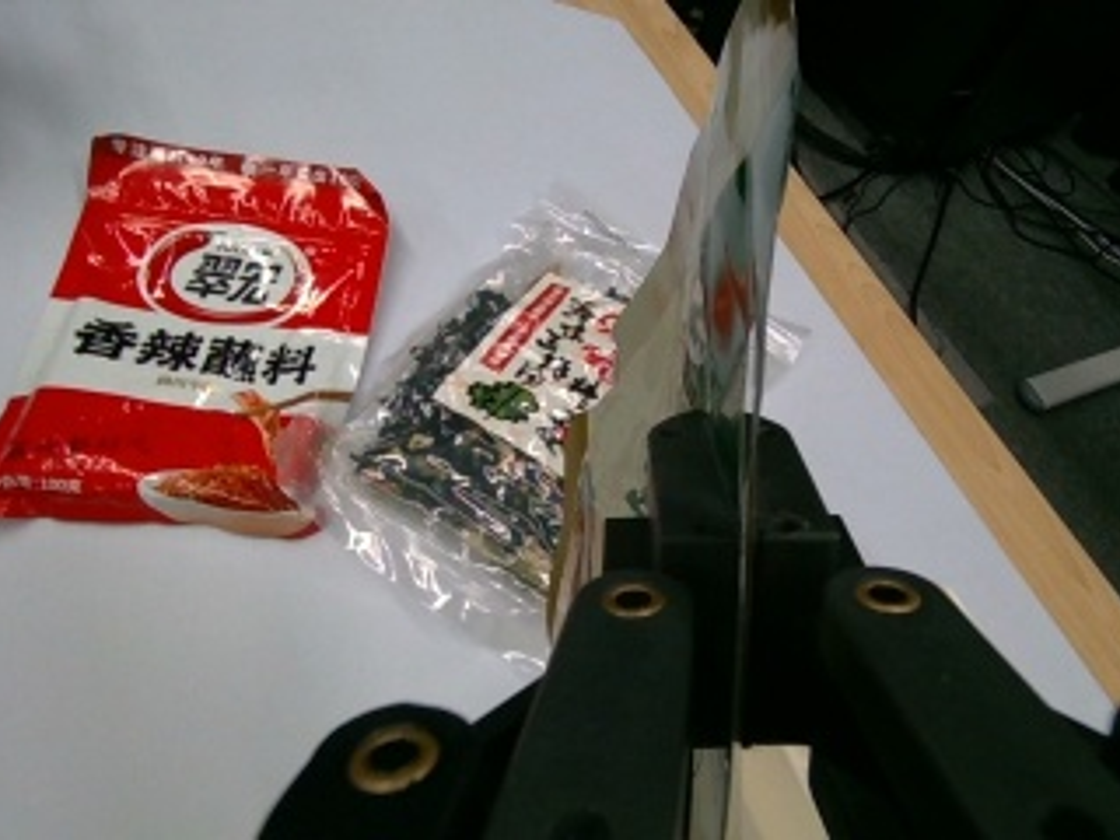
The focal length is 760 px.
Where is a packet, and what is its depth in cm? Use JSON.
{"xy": [176, 407], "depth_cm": 36.1}
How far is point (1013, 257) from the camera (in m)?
1.707
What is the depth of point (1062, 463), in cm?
143.1
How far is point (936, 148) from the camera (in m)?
1.694
